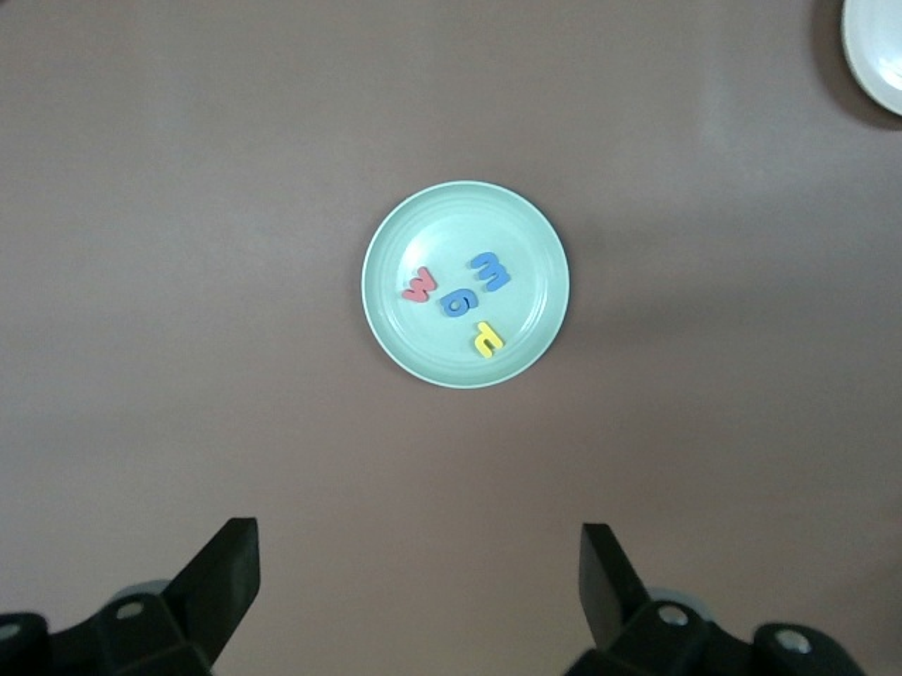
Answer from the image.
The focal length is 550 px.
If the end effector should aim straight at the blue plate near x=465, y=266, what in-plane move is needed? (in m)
right 0.020 m and up 0.105 m

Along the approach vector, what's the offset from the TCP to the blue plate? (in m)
~0.389 m

